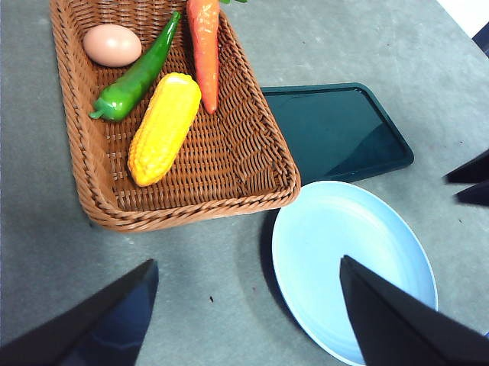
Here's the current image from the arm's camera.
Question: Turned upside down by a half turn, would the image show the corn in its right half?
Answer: yes

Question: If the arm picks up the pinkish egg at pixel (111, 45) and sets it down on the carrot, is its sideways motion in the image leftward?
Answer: no

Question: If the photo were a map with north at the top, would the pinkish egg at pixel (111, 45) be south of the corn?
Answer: no

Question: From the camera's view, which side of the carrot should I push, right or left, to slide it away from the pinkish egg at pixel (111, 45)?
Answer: left

